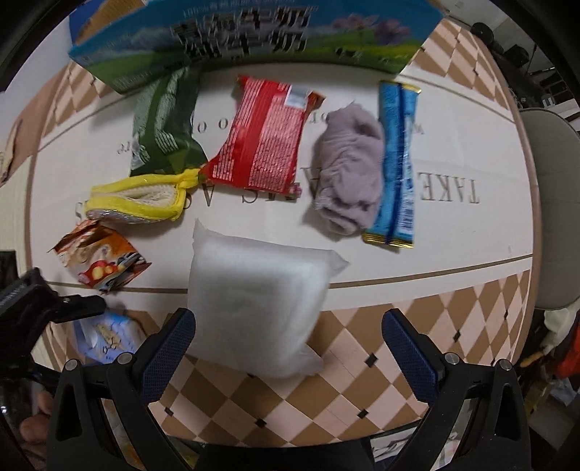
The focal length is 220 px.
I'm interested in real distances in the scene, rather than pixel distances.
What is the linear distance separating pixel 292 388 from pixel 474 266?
26.6 cm

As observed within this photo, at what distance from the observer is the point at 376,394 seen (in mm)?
216

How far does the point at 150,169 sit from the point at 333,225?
17.2 centimetres

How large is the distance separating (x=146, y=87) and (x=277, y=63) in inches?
5.63

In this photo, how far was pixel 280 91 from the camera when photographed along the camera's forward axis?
160 mm

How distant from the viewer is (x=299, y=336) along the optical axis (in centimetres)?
15.1

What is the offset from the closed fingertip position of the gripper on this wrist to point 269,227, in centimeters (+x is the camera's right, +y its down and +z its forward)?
(-1.8, -5.3, 7.1)

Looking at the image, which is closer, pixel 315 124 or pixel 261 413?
pixel 315 124

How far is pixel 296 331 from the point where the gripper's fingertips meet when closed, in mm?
33

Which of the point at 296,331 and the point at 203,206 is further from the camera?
the point at 203,206

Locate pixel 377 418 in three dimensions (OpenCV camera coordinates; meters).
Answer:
(0.123, 0.236, 0.220)

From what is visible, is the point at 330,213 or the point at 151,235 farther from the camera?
the point at 151,235

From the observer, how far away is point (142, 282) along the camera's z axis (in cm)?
20.2

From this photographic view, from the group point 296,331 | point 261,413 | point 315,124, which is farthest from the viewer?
point 261,413

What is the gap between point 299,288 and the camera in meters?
0.148

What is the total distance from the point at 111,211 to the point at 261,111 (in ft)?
0.492

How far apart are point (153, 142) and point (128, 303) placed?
0.580ft

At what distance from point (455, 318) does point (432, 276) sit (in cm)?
7.8

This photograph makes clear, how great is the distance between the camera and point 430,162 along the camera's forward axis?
198mm

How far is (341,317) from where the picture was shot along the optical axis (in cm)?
20.7

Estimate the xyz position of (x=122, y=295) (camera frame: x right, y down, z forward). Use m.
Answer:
(-0.189, 0.057, 0.201)

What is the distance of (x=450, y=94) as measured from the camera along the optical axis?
19.1cm

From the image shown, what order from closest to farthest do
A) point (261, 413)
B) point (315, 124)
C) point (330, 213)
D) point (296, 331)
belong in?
point (296, 331), point (330, 213), point (315, 124), point (261, 413)

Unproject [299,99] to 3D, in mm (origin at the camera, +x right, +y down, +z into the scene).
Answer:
(10, -126, 162)

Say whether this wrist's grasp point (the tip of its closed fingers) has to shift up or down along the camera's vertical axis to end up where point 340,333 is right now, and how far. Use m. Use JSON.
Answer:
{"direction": "down", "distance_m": 0.052}

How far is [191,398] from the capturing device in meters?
0.212

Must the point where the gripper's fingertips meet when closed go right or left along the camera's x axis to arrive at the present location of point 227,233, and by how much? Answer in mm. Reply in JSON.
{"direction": "left", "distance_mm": 56}
